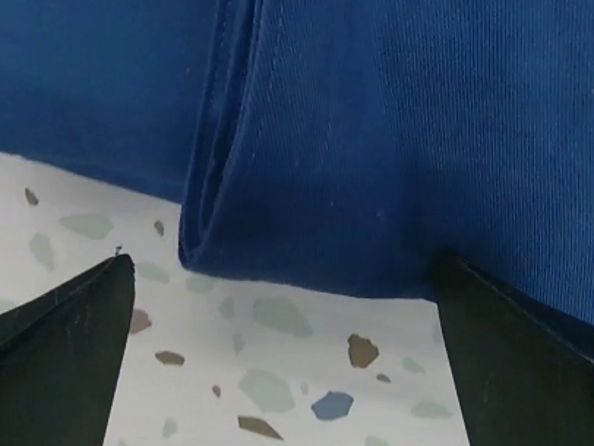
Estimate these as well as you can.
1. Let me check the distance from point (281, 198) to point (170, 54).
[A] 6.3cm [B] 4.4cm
B
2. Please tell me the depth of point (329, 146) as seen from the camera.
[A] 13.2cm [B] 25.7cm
A
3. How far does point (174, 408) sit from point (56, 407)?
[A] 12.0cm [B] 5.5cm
A
